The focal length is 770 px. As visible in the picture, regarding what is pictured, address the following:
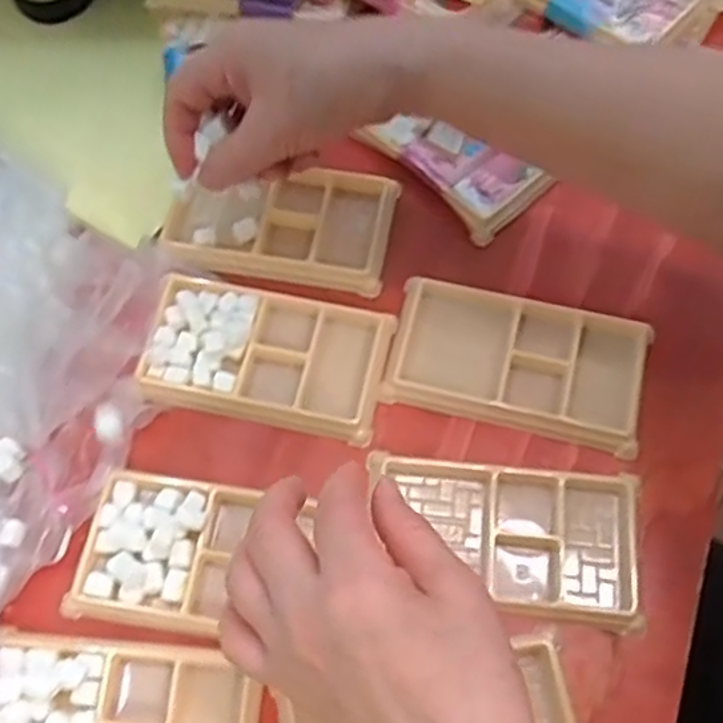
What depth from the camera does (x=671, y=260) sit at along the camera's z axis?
1.486 feet

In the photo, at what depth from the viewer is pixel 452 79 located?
36.0 cm

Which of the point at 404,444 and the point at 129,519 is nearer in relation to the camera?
the point at 129,519

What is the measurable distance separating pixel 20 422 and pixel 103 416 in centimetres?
4.2

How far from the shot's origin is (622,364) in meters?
0.433

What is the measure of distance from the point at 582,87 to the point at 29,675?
368 mm

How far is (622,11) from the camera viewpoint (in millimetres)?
519

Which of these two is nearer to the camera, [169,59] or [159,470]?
[159,470]

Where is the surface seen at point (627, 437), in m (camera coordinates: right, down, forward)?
(0.138, 0.040, 0.405)

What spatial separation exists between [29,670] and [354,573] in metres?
0.197

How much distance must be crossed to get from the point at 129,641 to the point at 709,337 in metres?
0.353

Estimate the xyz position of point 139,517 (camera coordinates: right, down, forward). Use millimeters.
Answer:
(-114, 80, 383)

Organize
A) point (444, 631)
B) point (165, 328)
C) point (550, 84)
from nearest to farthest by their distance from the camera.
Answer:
point (444, 631) → point (550, 84) → point (165, 328)

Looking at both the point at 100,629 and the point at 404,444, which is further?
the point at 404,444

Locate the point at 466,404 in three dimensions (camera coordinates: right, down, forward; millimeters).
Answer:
(56, 23, 414)

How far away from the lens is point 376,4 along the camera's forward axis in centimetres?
51.6

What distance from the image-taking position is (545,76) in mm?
353

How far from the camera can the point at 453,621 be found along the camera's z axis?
0.256 meters

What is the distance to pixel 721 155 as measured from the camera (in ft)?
1.130

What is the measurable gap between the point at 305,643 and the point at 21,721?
0.176m

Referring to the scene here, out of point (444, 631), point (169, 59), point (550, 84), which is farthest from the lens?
point (169, 59)

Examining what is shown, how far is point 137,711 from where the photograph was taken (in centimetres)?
34.7

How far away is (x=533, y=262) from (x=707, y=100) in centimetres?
15.2
